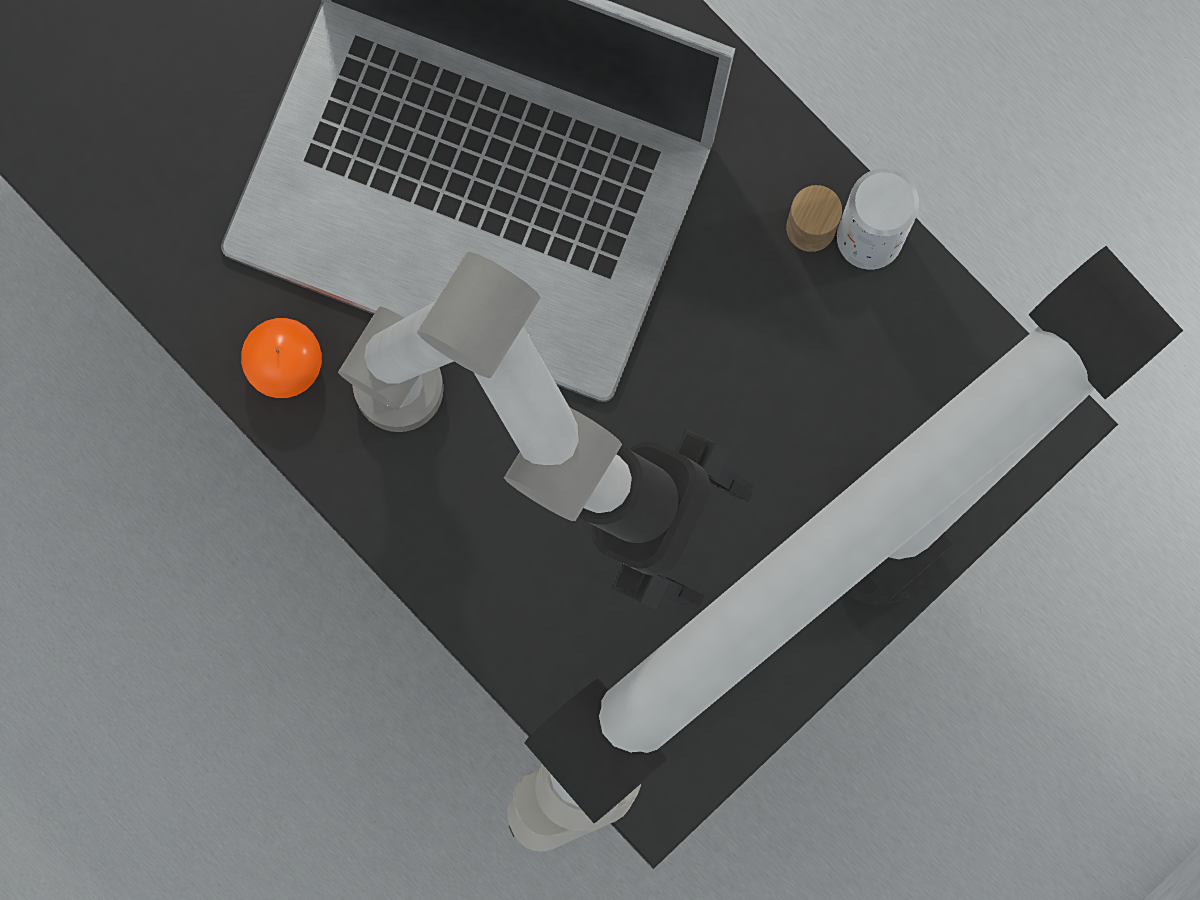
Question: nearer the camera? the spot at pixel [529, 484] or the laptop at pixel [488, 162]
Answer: The spot at pixel [529, 484].

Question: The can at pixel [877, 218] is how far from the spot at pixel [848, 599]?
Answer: 0.31 m.

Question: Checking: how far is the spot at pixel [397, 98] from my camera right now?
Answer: 2.58 m.

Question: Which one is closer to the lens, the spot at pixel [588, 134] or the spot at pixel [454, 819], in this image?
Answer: The spot at pixel [588, 134].

